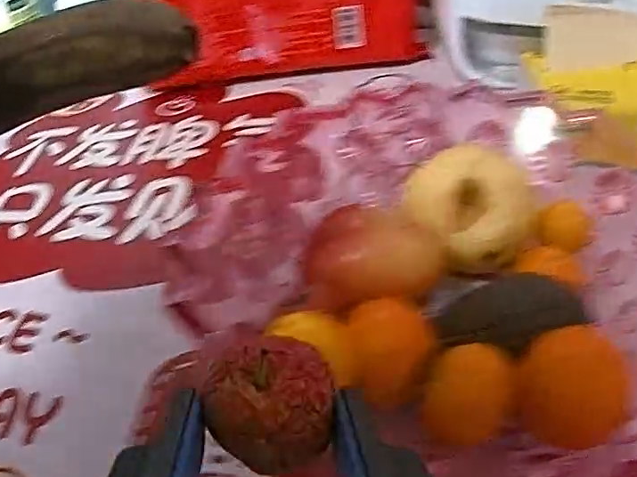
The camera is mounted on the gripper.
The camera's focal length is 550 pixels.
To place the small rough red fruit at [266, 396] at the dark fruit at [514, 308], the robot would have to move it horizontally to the right in the image.
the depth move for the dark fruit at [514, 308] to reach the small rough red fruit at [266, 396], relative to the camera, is closer
